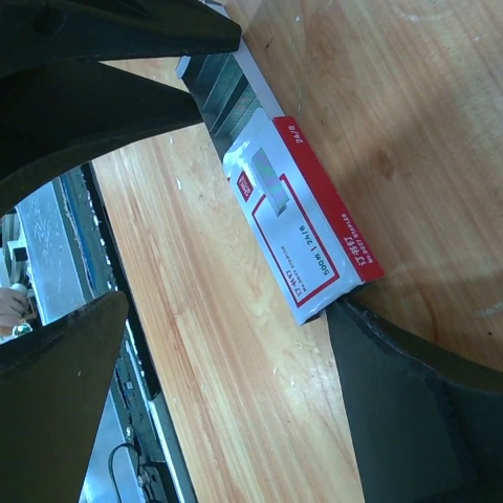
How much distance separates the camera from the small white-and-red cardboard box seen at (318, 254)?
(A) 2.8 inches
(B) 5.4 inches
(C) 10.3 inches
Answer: B
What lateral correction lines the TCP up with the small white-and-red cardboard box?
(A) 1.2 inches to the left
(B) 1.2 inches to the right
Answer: B
